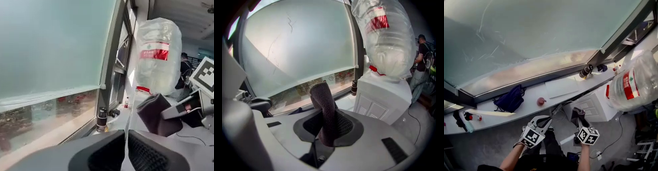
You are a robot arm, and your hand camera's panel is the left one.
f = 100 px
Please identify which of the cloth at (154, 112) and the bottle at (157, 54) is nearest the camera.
Looks like the cloth.
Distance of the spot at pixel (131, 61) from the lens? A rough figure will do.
I'd say 1.89 m.
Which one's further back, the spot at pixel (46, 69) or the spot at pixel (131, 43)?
The spot at pixel (131, 43), it's more distant.
